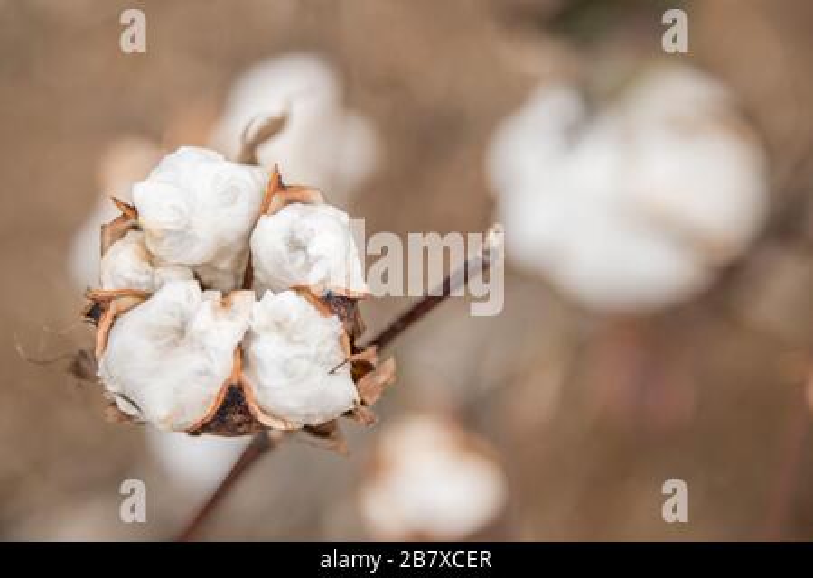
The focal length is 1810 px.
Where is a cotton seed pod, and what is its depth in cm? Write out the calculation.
Pixel: (226, 331)
Endpoints: (103, 277), (374, 400)
Apparent size = √((374 − 103)² + (400 − 277)²) = 298 px
Physical size ≈ 6.0 cm
Distance = focal length × physical size ÷ apparent size = 1810 × 6.0 ÷ 298 = 36.4 cm
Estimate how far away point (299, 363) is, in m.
0.359
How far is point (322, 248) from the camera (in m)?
0.364
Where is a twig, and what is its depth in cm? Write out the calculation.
Pixel: (438, 295)
Endpoints: (364, 345), (501, 232)
Apparent size = √((501 − 364)² + (345 − 232)²) = 178 px
Physical size ≈ 3.7 cm
Distance = focal length × physical size ÷ apparent size = 1810 × 3.7 ÷ 178 = 37.6 cm
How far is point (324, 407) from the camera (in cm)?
36.3
